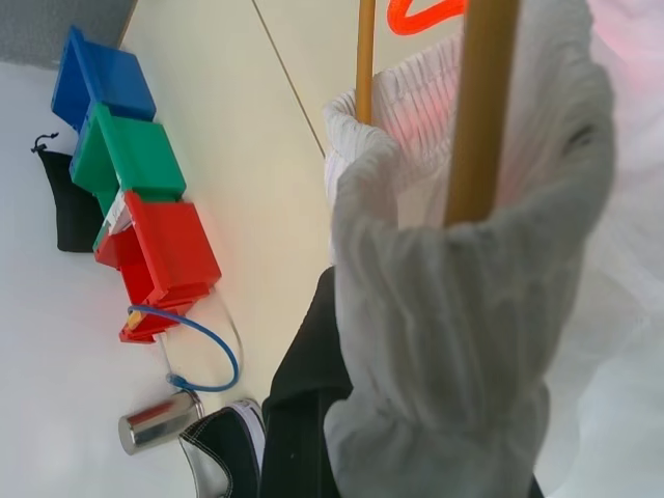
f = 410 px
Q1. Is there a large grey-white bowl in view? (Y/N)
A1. N.

